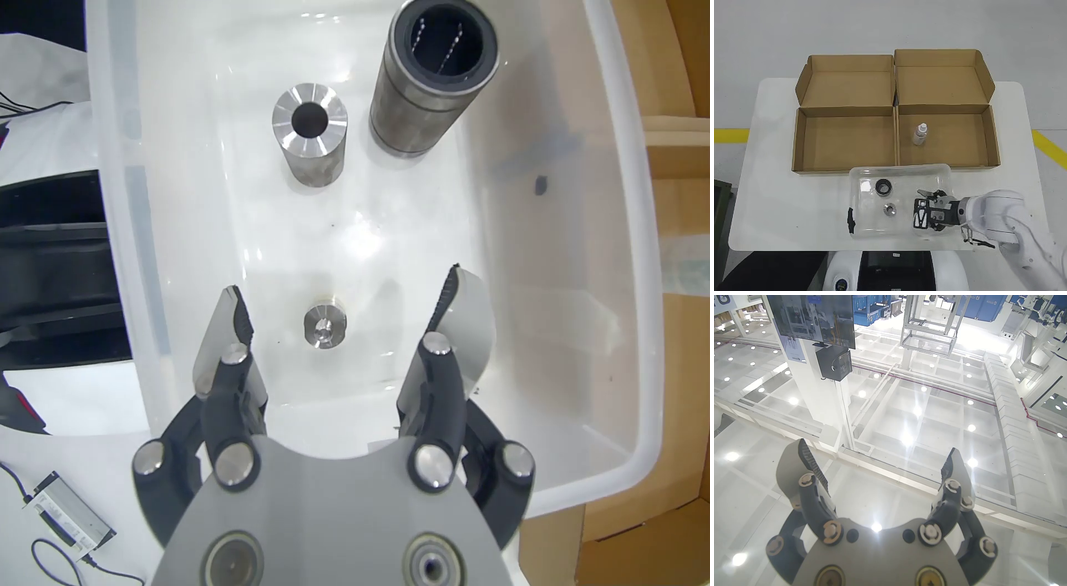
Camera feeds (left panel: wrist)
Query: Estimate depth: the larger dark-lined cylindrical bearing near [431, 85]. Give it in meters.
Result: 0.110 m
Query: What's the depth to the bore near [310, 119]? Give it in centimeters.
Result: 13.5 cm
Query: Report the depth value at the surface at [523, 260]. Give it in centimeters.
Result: 15.2 cm
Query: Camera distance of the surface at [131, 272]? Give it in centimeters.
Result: 9.4 cm
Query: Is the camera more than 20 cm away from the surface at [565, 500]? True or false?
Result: false
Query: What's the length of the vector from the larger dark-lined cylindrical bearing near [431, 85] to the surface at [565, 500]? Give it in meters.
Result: 0.185 m
